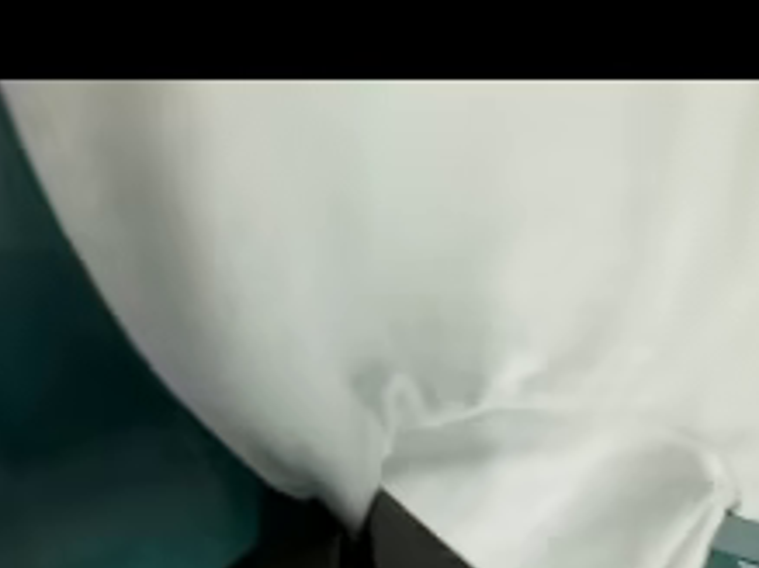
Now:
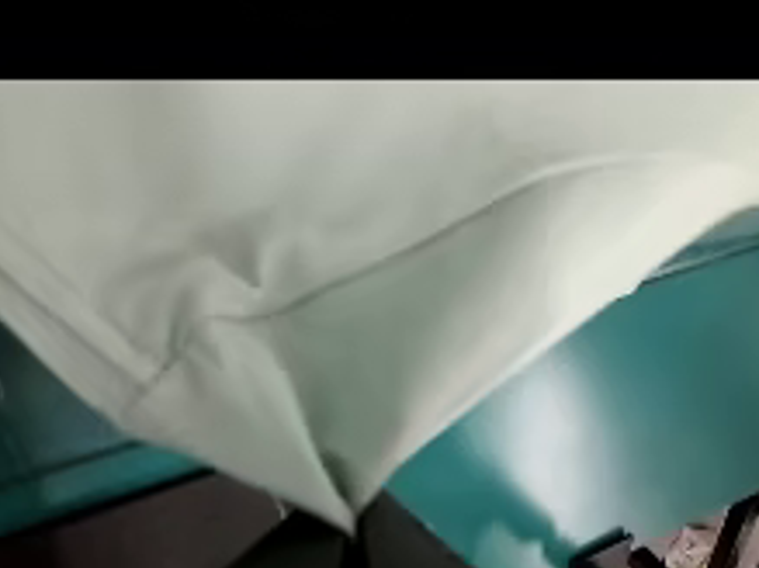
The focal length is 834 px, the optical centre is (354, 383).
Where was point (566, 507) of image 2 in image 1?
out of view
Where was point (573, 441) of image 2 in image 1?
out of view
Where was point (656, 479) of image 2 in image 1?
out of view
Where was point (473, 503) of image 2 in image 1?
out of view
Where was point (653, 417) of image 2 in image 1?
out of view
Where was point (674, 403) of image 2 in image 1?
out of view
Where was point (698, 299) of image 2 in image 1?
out of view
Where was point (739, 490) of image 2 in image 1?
out of view
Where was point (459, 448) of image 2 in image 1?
out of view
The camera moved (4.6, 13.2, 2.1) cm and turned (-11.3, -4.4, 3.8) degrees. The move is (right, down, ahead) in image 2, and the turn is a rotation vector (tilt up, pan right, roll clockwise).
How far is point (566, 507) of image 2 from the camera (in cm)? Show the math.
In image 1: out of view, so can't triangulate
Depth ≈ 40.6 cm
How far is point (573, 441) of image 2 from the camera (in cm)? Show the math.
In image 1: out of view, so can't triangulate
Depth ≈ 38.8 cm
